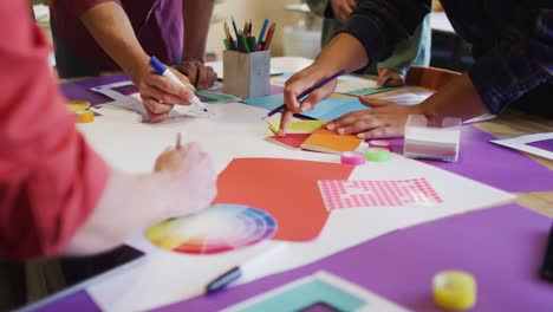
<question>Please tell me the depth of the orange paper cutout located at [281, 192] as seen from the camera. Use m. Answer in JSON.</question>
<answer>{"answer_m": 1.227}</answer>
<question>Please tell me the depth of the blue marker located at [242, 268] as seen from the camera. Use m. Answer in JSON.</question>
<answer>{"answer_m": 1.031}</answer>
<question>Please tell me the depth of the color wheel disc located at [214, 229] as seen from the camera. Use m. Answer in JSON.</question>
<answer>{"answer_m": 1.107}</answer>
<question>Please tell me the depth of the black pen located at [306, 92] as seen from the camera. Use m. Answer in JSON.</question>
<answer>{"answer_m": 1.535}</answer>
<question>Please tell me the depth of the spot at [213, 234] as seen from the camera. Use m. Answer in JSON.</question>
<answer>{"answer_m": 1.096}</answer>
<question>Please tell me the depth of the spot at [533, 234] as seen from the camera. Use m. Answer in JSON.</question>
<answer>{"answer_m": 1.119}</answer>
